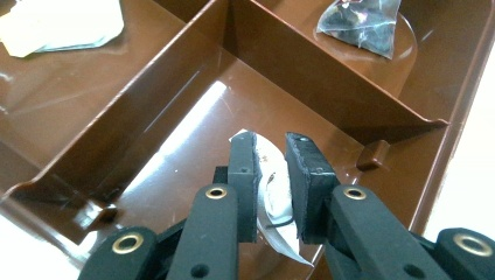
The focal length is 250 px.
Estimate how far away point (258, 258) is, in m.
0.14
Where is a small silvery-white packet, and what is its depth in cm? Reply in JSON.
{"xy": [279, 237], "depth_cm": 8.9}
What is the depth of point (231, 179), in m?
0.08
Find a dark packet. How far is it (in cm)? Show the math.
Location: (362, 22)
Opposite edges: (320, 18), (395, 29)
Span in the image = sqrt((395 - 320)**2 + (29 - 18)**2) = 76 px
Actual span ~ 5.1 cm
Depth = focal length * actual span / span in the image = 250 * 5.1 / 76 = 16.8 cm
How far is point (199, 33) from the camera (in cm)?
12.6
